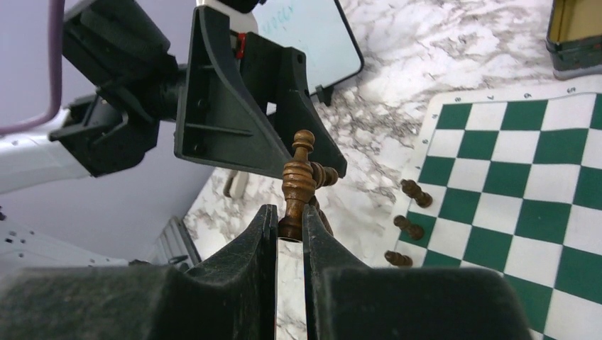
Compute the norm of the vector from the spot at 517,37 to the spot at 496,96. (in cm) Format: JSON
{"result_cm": 8.4}
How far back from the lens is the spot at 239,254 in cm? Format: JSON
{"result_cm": 8.5}
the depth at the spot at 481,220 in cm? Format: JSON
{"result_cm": 31.0}
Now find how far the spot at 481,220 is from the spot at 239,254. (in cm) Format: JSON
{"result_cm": 30.2}
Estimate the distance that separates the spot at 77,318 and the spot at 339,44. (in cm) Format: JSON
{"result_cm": 53.2}
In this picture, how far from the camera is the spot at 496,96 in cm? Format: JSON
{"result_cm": 35.5}
